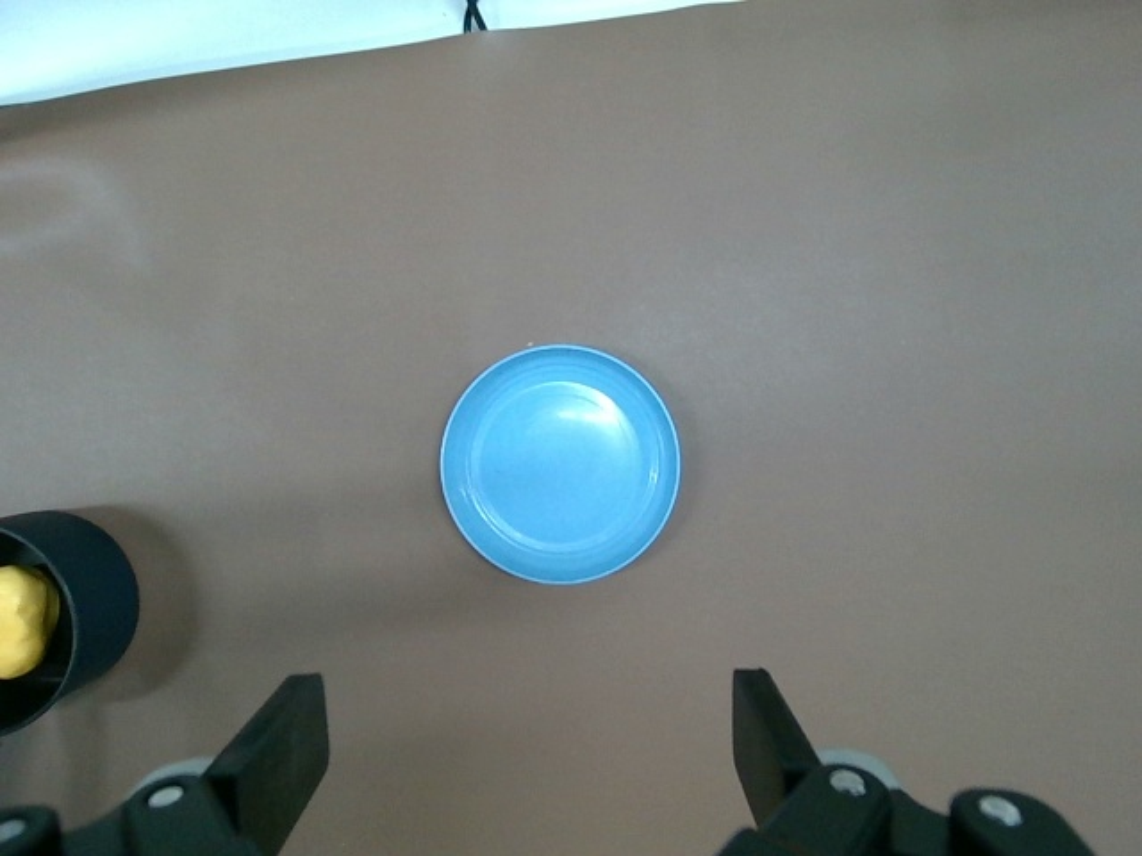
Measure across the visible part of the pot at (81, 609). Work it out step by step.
True size ≈ 14.9 cm
Edge pixels: (69, 512), (69, 694)
Apparent size = 694 - 512 = 182 px
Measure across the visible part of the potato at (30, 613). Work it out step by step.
True size ≈ 8.2 cm
Edge pixels: (30, 569), (30, 671)
Apparent size = 671 - 569 = 102 px
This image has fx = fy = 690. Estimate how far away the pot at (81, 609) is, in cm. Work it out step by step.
Depth = focal length * true size / apparent size = 690 * 14.9 / 182 = 56.5 cm
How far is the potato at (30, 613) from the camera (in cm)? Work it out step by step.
Depth = focal length * true size / apparent size = 690 * 8.2 / 102 = 55.5 cm
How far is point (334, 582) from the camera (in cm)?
60.3
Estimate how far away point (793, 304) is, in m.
0.578
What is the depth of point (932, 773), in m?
0.593
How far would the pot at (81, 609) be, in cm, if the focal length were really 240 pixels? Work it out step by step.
Depth = focal length * true size / apparent size = 240 * 14.9 / 182 = 19.6 cm
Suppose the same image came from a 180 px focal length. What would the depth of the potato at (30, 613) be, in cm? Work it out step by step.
Depth = focal length * true size / apparent size = 180 * 8.2 / 102 = 14.5 cm
